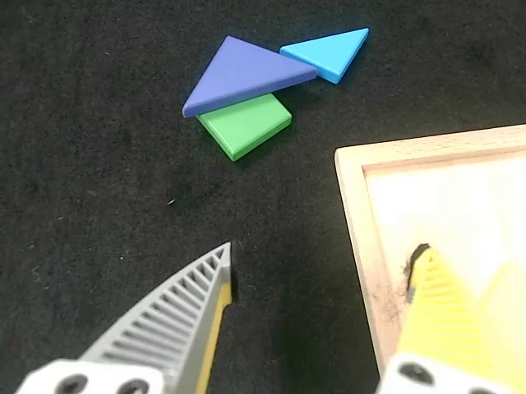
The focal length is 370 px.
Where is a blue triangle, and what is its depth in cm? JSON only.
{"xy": [329, 51], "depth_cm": 18.5}
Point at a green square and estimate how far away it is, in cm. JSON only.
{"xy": [247, 125], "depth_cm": 17.3}
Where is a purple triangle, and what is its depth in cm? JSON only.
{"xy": [242, 73], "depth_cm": 17.3}
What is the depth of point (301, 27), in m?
0.201
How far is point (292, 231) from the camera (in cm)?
16.5
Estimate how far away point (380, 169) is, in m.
0.172
